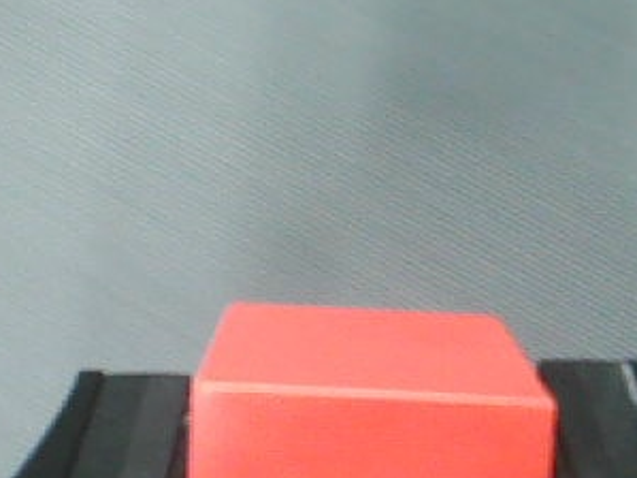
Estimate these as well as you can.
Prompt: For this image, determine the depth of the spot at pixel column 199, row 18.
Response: Approximately 24.3 cm.

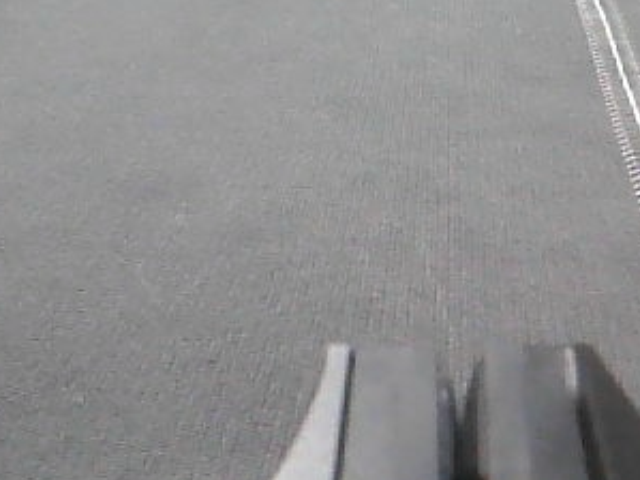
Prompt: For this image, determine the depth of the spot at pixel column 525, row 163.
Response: Approximately 48.9 cm.

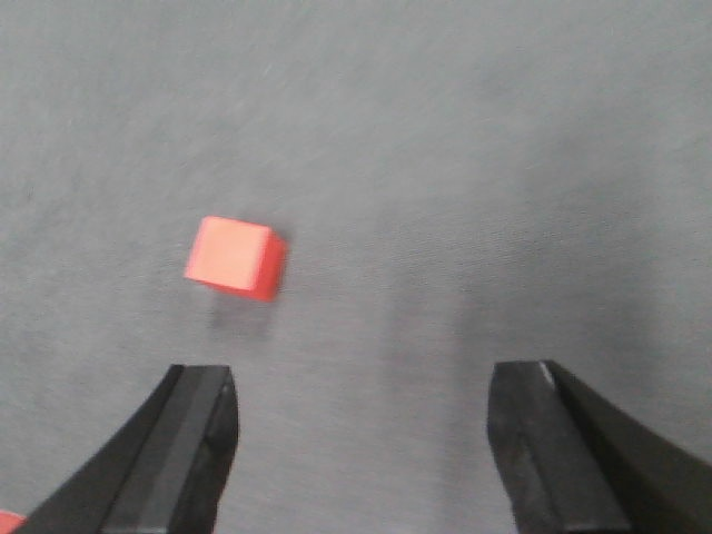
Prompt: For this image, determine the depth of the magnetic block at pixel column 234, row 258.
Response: Approximately 28.3 cm.

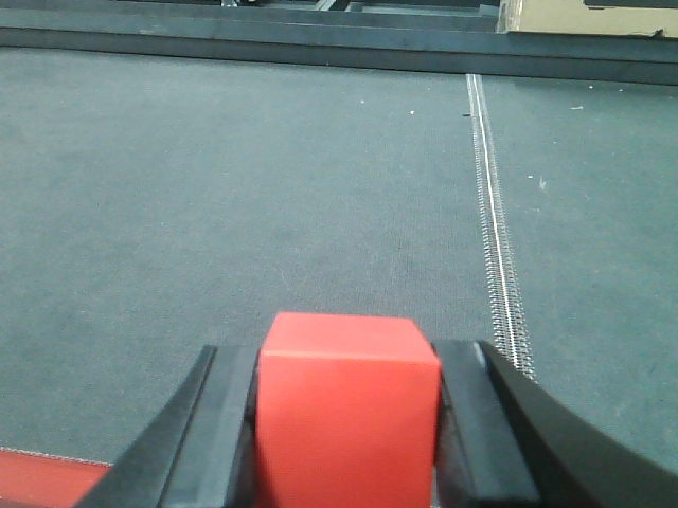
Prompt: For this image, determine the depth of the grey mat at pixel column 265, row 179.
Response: Approximately 67.9 cm.

